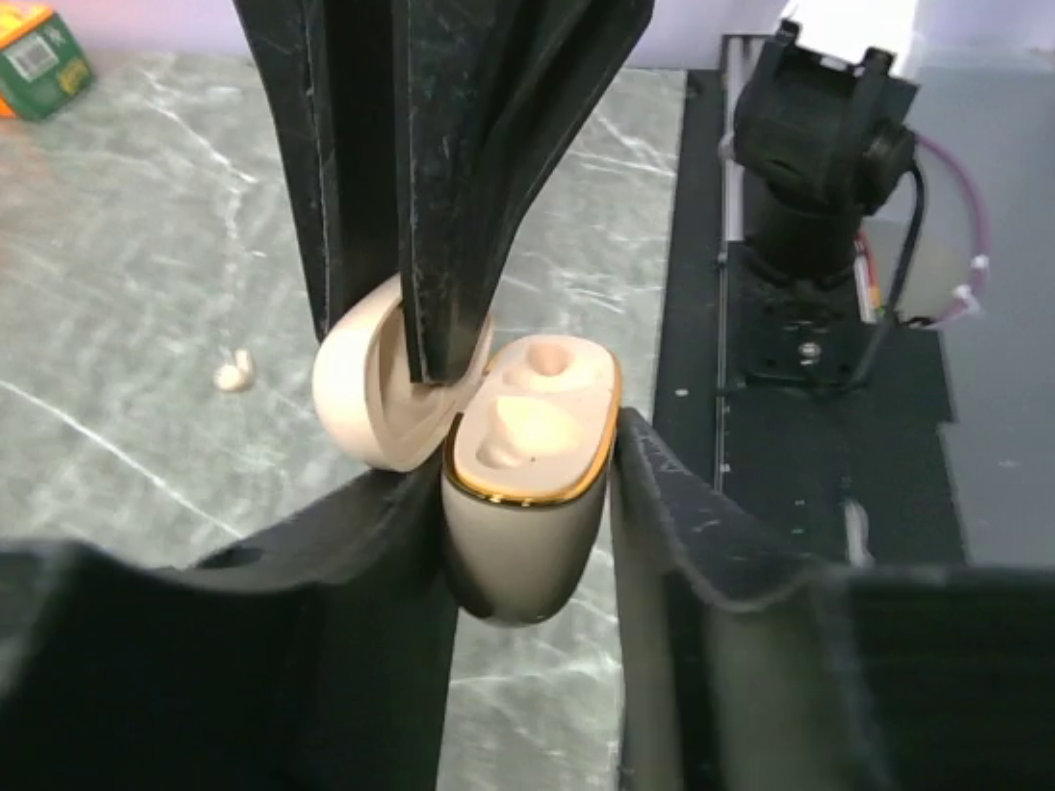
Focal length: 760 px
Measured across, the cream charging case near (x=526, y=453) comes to 0.9 in.
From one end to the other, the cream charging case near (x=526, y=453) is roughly 1.9 in.
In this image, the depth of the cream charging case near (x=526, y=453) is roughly 4.3 in.
